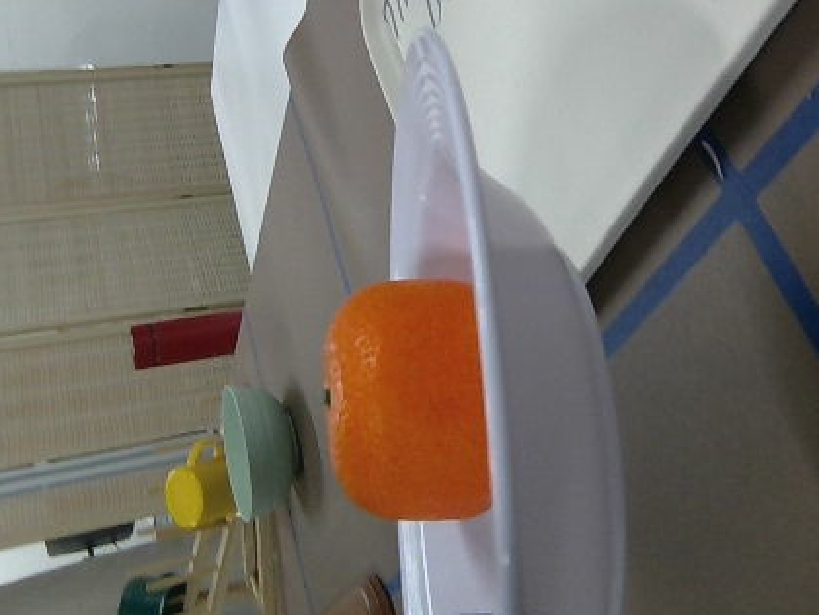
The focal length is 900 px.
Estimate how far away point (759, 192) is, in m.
0.278
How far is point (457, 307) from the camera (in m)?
0.192
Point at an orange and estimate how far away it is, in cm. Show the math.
Position in the image: (404, 397)
Endpoints: (396, 281), (413, 518)
Span in pixels = sqrt((413 - 396)^2 + (518 - 281)^2) = 238 px
Real span ≈ 4.9 cm
Distance from the camera = focal length * real span / span in pixels = 900 * 4.9 / 238 = 18.5 cm
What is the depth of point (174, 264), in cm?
214.5
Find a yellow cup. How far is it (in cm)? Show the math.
Position in the image: (197, 485)
Endpoints: (189, 452), (205, 526)
Span in pixels = sqrt((205 - 189)^2 + (526 - 452)^2) = 76 px
Real span ≈ 8.2 cm
Distance from the camera = focal length * real span / span in pixels = 900 * 8.2 / 76 = 97.1 cm
